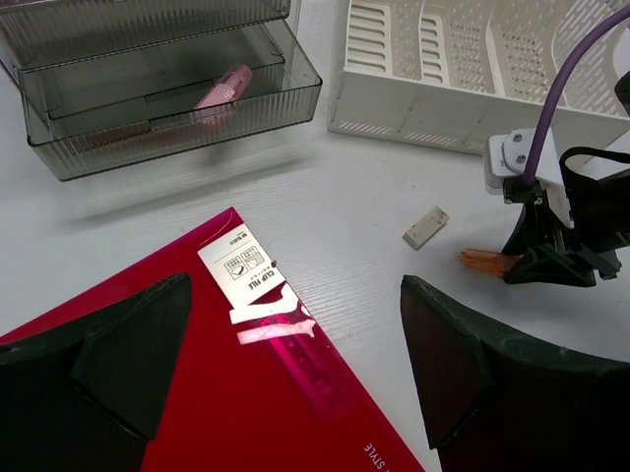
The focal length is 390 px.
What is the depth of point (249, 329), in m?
0.339
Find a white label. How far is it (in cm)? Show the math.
Position in the image: (239, 265)
Edges: (221, 237), (260, 296)
Apparent size = √((260 - 221)² + (296 - 237)²) = 71 px
Physical size ≈ 6.9 cm
Distance from the camera = focal length · physical size / apparent size = 390 · 6.9 / 71 = 37.9 cm
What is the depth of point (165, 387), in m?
0.126
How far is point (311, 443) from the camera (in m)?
0.308
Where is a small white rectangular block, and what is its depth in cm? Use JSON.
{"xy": [436, 218], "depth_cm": 41.5}
